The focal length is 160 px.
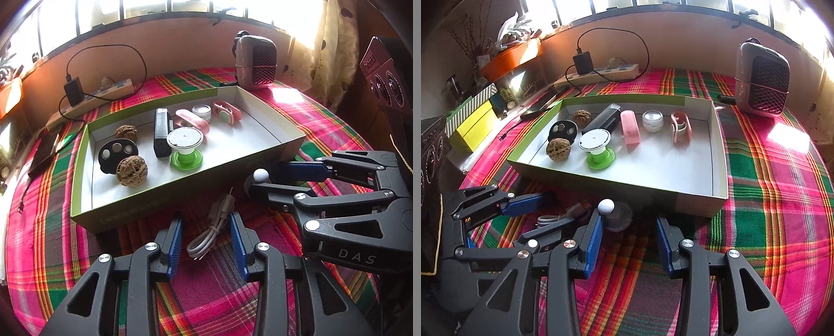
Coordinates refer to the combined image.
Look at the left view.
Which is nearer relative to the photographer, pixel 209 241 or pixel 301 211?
pixel 301 211

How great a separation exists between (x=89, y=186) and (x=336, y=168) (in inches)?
9.52

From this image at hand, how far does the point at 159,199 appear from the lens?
4.55 inches

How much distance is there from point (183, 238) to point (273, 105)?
28.7 cm

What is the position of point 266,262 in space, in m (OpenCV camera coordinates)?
(0.029, 0.042, 0.064)

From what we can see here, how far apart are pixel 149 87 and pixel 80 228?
1.158ft

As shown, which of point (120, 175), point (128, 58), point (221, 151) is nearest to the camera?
point (120, 175)

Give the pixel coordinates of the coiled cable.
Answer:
(210, 233)

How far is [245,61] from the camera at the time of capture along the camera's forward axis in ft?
0.84

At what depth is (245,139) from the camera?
19.5 cm

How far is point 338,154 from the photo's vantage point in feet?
0.38

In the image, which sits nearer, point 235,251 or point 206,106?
point 235,251

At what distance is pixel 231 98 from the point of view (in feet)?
0.80

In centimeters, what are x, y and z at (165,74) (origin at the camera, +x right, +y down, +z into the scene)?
(-12.8, -31.5, 41.2)

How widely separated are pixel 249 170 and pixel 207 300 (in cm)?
11.6

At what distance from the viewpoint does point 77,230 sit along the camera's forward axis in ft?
0.37

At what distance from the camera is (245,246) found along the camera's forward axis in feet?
0.26

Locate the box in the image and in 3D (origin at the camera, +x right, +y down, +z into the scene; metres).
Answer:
(165,199), at (-0.032, 0.018, 0.119)

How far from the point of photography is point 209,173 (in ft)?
0.39
